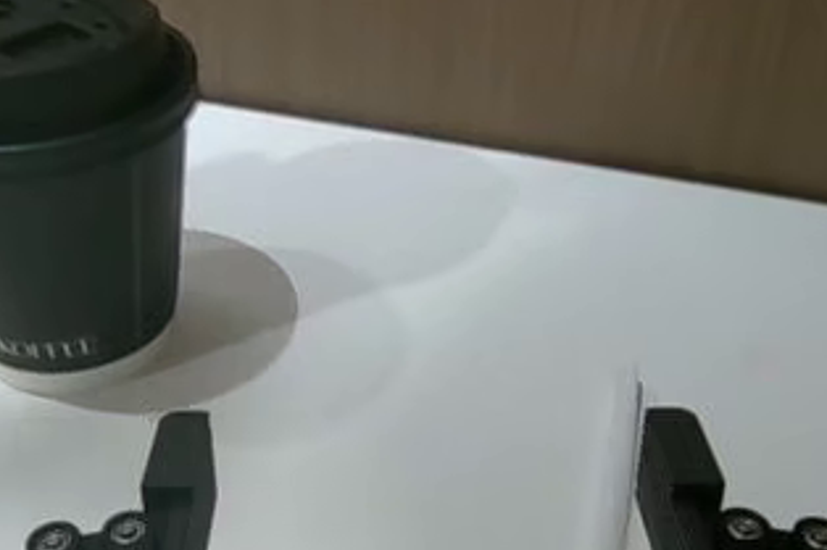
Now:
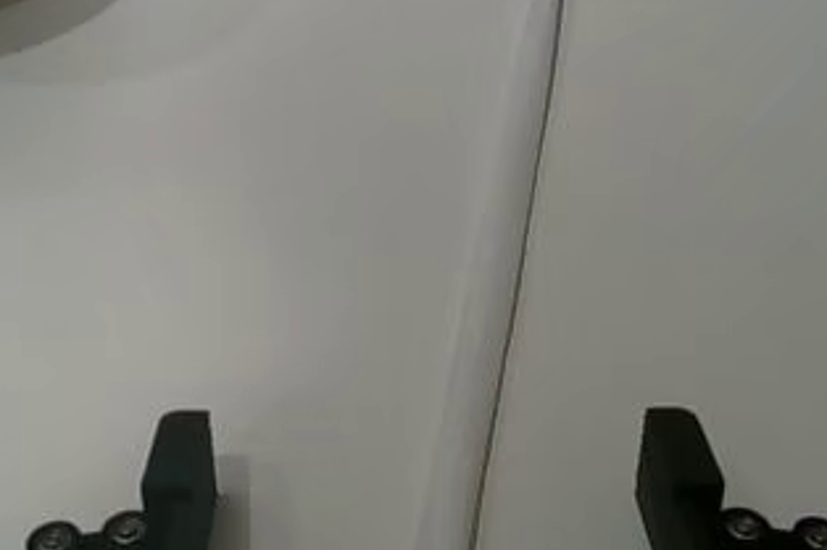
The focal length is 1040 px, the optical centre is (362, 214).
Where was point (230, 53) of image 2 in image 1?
[364, 420]
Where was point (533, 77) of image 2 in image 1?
[617, 459]
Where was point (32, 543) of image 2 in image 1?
on the gripper
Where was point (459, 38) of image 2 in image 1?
[554, 418]
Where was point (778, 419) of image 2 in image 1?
out of view
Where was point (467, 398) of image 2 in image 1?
out of view
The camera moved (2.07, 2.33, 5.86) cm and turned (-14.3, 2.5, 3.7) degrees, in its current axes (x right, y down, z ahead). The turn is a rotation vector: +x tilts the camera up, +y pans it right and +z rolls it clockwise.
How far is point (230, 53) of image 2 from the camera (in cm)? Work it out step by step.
Same point in image 1: (364, 420)
Lens distortion: small
With the camera's turn undone = (364, 420) rotated by (14.3, -2.5, -3.7) degrees = (324, 159)
Parallax in y = 159 − 53 = 106 px
Pixels from centre = 159 − 214 = -55 px
Depth = (focal length × move down − pixels from centre × move ahead) / parallax = (1040 × 2.33 − (-55) × 5.86) / 106 = (2423.2 − (-322.3)) / 106 = 2745.5 / 106 = 25.9 cm
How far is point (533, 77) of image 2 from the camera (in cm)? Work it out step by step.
Same point in image 1: (617, 459)
Lens distortion: small
With the camera's turn undone = (617, 459) rotated by (14.3, -2.5, -3.7) degrees = (570, 179)
Parallax in y = 179 − 77 = 102 px
Pixels from centre = 179 − 214 = -35 px
Depth = (focal length × move down − pixels from centre × move ahead) / parallax = (1040 × 2.33 − (-35) × 5.86) / 102 = (2423.2 − (-205.1)) / 102 = 2628.3 / 102 = 25.8 cm
